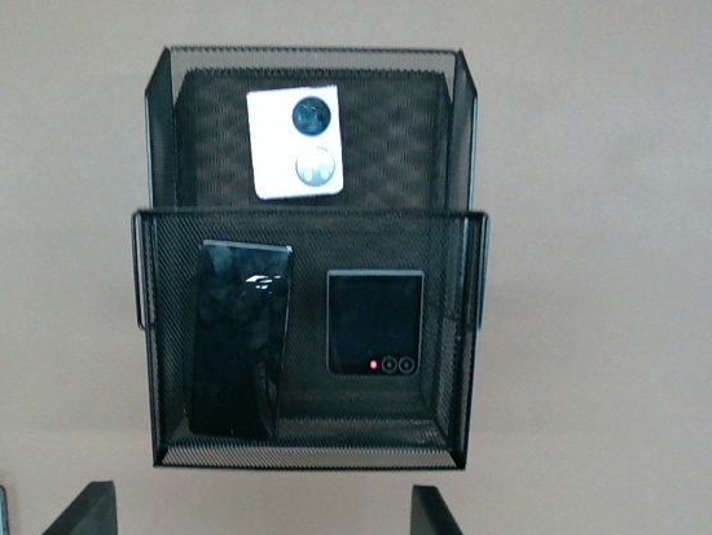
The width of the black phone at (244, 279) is 6.9 centimeters.
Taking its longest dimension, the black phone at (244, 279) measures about 15.5 centimeters.
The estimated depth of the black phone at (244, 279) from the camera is 37.8 centimeters.
